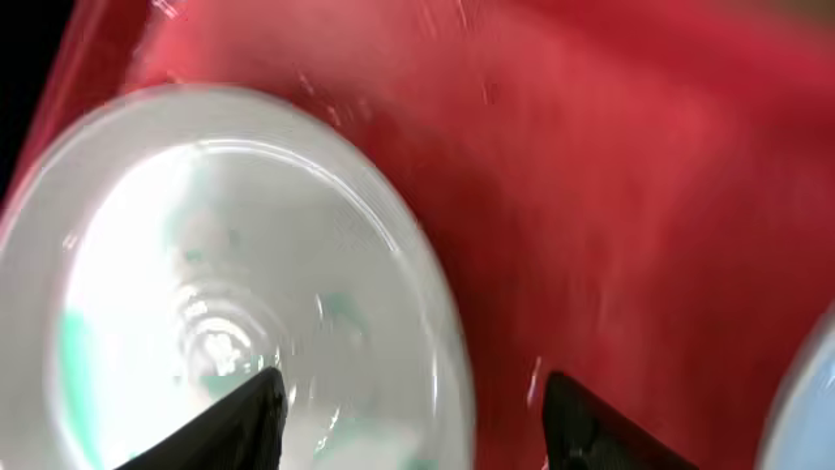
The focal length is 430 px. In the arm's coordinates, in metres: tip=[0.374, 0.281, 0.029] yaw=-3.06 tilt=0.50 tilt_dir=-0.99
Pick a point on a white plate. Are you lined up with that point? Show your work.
White plate: pixel (215, 253)
Where the gripper would land: (441, 349)
Gap right in the image ≈ -0.079 m
Gap up in the image ≈ 0.028 m
Image right, in the arm's axes = (cos(yaw), sin(yaw)) = (cos(-3.06), sin(-3.06)) = (-0.997, -0.082)
Image up, in the arm's axes = (-sin(yaw), cos(yaw)) = (0.082, -0.997)
Move = gap right × image right + gap up × image up = -0.079 × (-0.997, -0.082) + 0.028 × (0.082, -0.997) = (0.081, -0.021) m
Goal = tip + move = (0.374, 0.281) + (0.081, -0.021) = (0.455, 0.260) m
Length of the move = √(0.081² + (-0.021)²) = 0.084 m
Lined up (within 0.02 m)? 0.084 ≥ 0.02, so no
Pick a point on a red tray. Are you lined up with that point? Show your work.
Red tray: pixel (595, 135)
Where the gripper would land: (441, 349)
Gap right in the image ≈ 0.043 m
Gap up in the image ≈ 0.063 m
Image right, in the arm's axes = (cos(yaw), sin(yaw)) = (cos(-3.06), sin(-3.06)) = (-0.997, -0.082)
Image up, in the arm's axes = (-sin(yaw), cos(yaw)) = (0.082, -0.997)
Move = gap right × image right + gap up × image up = 0.043 × (-0.997, -0.082) + 0.063 × (0.082, -0.997) = (-0.038, -0.066) m
Goal = tip + move = (0.374, 0.281) + (-0.038, -0.066) = (0.336, 0.215) m
Length of the move = √((-0.038)² + (-0.066)²) = 0.076 m
Lined up (within 0.02 m)? 0.076 ≥ 0.02, so no
